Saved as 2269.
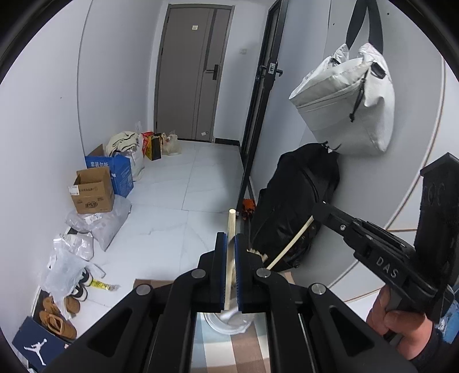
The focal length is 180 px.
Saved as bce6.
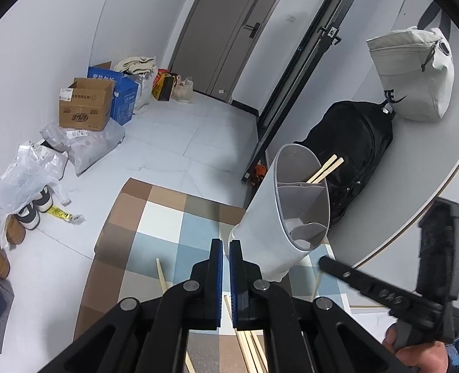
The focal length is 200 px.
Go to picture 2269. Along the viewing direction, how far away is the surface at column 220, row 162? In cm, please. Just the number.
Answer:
195.3
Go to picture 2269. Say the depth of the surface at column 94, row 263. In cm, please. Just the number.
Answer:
73.7
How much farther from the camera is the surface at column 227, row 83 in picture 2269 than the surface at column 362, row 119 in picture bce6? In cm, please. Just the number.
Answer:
153.2
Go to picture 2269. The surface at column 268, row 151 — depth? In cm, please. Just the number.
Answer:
115.3
